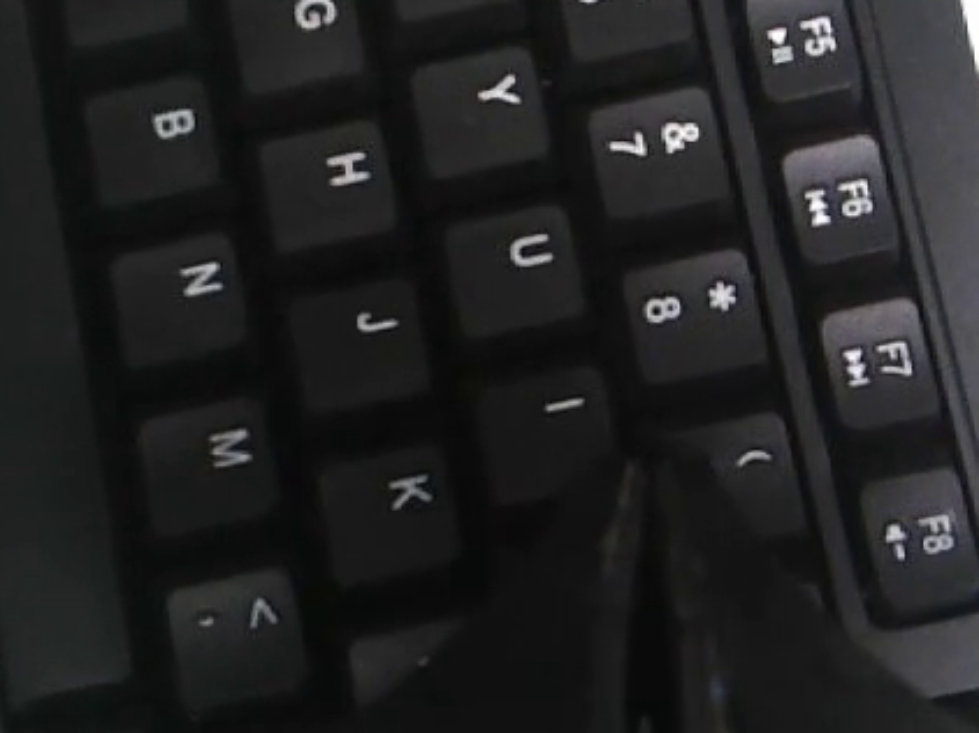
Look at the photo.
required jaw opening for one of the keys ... 0.6 inches
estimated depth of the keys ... 5.2 inches
